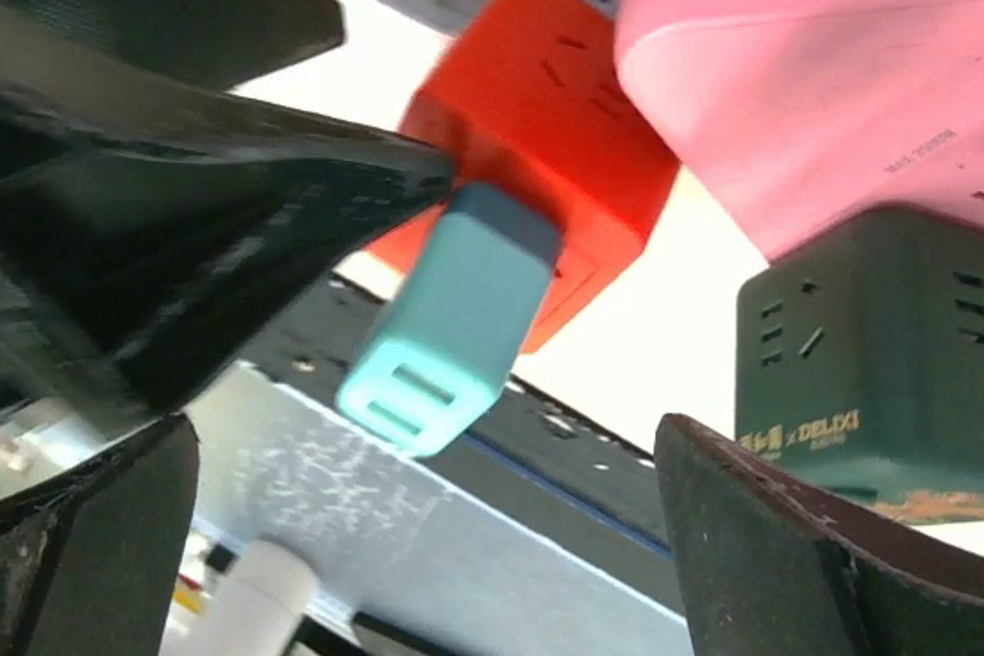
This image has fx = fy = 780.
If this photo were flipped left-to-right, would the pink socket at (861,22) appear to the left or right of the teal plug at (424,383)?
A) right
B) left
B
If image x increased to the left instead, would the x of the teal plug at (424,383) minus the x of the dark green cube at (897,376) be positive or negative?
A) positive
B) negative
A
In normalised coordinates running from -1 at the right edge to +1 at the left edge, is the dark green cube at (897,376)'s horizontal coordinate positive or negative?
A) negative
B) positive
A
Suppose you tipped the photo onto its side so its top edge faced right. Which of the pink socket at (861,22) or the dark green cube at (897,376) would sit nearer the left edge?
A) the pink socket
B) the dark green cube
B
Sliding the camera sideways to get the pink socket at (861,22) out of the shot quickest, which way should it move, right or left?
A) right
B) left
B
